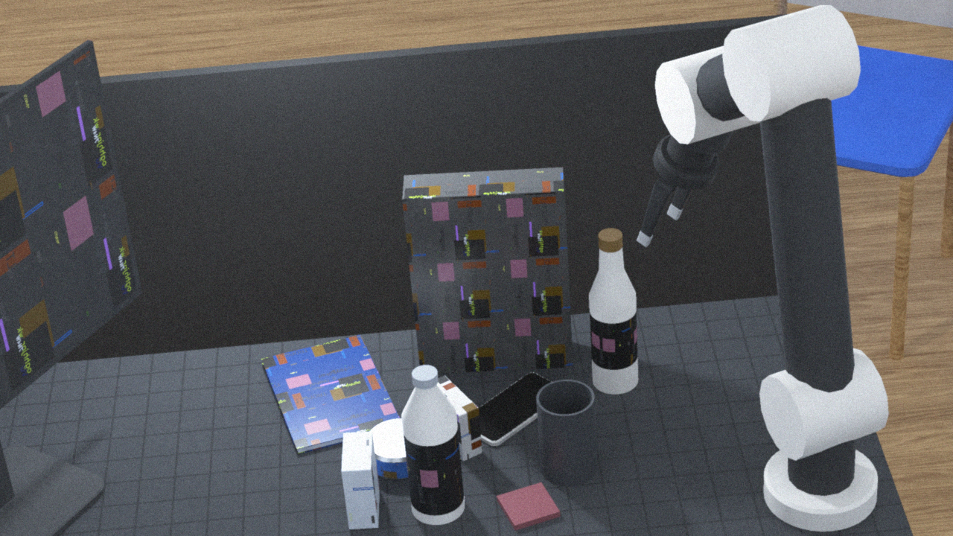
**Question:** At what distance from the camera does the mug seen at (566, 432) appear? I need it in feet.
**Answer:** Approximately 8.2ft

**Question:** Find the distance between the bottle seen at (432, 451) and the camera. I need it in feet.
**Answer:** Approximately 8.0ft

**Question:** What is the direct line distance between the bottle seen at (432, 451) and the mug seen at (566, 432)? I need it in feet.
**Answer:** Approximately 0.6ft

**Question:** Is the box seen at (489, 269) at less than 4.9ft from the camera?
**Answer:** No

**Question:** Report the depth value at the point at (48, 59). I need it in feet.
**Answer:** Approximately 17.6ft

